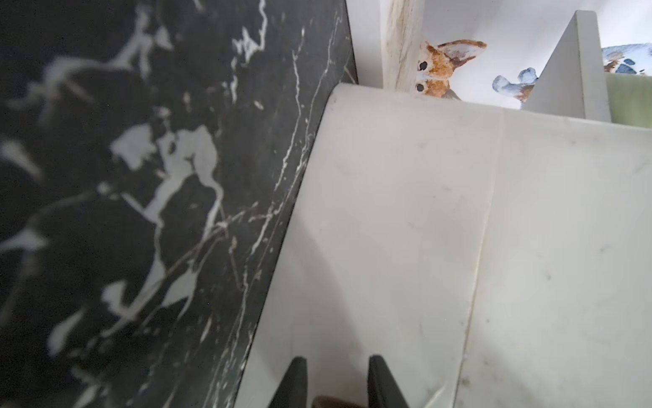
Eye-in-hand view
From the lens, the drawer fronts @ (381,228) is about 0.111 meters away.
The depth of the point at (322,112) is 0.130 meters.
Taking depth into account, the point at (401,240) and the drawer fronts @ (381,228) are 0.009 meters apart.
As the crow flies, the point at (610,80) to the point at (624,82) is 0.009 meters.
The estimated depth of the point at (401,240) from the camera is 0.107 meters.
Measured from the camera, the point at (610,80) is 0.233 meters away.
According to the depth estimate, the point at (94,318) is 0.051 meters from the camera.
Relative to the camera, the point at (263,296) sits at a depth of 0.113 meters.
